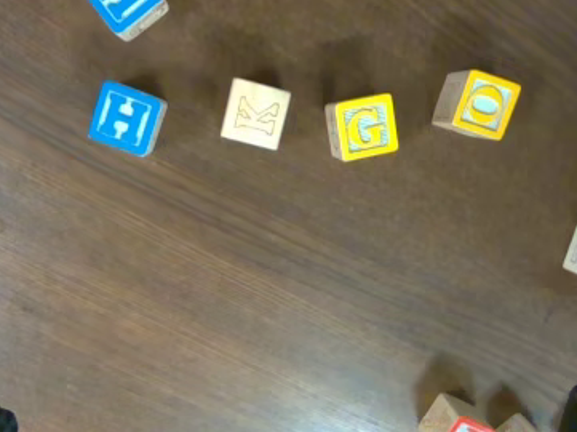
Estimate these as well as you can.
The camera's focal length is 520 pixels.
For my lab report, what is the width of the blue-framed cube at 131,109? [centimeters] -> about 3.2 cm
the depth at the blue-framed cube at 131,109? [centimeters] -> about 26.0 cm
